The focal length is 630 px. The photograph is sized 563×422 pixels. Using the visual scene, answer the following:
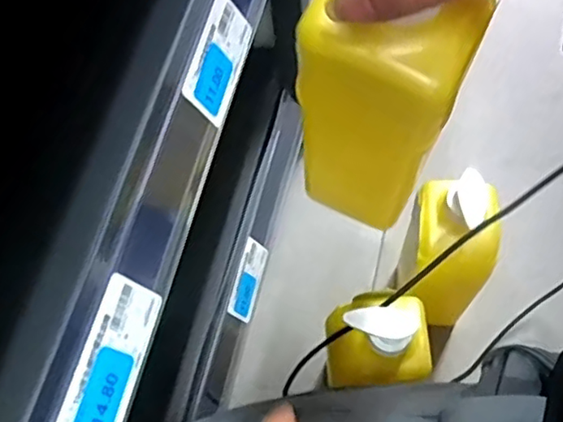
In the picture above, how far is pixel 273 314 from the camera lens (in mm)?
755

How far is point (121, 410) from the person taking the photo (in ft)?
1.073

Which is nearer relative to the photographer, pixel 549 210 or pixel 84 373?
pixel 84 373

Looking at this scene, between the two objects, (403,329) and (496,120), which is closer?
(403,329)

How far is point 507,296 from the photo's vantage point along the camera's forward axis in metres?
0.723

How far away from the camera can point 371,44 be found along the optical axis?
0.827ft

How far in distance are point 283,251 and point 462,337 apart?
236 mm

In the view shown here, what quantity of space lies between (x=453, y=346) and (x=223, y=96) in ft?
1.490

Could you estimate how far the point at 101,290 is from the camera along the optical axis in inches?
12.84

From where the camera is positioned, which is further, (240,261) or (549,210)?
(549,210)

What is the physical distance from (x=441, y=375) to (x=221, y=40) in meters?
0.483

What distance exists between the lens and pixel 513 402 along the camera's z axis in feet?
1.079

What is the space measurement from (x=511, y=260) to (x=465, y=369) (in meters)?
0.145

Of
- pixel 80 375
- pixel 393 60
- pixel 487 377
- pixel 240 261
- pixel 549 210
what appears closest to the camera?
pixel 393 60

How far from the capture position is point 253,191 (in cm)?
65.1

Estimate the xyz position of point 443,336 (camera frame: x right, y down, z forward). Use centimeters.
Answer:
(18.9, 14.7, 71.2)

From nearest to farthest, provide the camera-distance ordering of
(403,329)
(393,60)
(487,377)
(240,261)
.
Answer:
(393,60) → (487,377) → (403,329) → (240,261)

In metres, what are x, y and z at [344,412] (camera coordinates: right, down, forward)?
(0.041, 0.129, 0.395)

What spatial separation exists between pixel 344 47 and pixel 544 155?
634 mm

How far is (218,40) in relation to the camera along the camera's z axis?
0.399 m

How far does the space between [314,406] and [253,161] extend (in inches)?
11.78

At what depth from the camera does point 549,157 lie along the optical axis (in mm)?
798

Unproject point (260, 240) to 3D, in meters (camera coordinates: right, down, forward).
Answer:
(-0.021, 0.031, 0.650)
